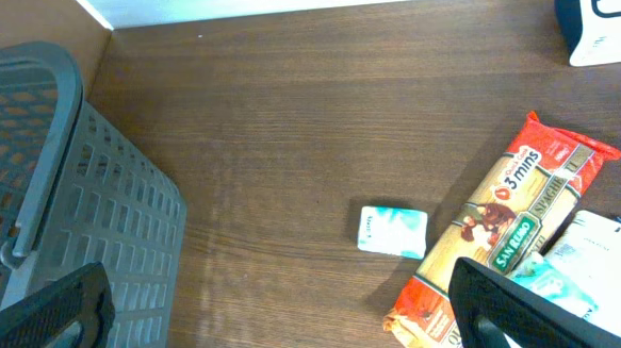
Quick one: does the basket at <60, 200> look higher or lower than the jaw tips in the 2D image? higher
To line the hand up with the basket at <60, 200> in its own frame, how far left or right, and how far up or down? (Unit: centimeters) left: 15.7 centimeters, then down: 6.2 centimeters
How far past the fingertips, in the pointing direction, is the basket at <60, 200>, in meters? 0.133 meters
